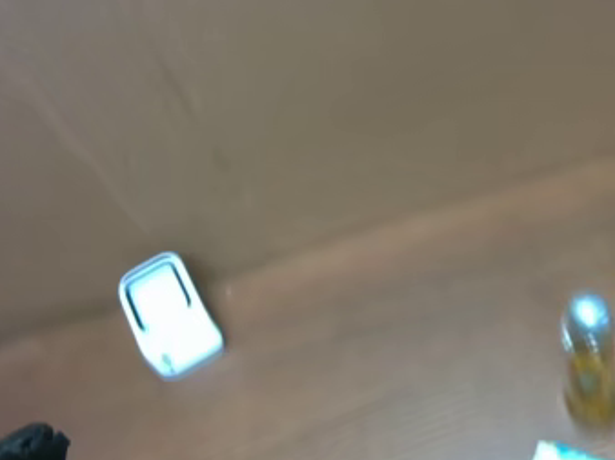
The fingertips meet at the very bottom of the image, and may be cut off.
Prompt: What's the lateral misalignment of the bottle seen at (586, 326) relative to the jaws? Give it in cm.
Response: Right: 16.8 cm.

Prompt: Would the bottle seen at (586, 326) remain out ahead of the end effector after it moves 40 cm forward? Return a boolean.
Response: False

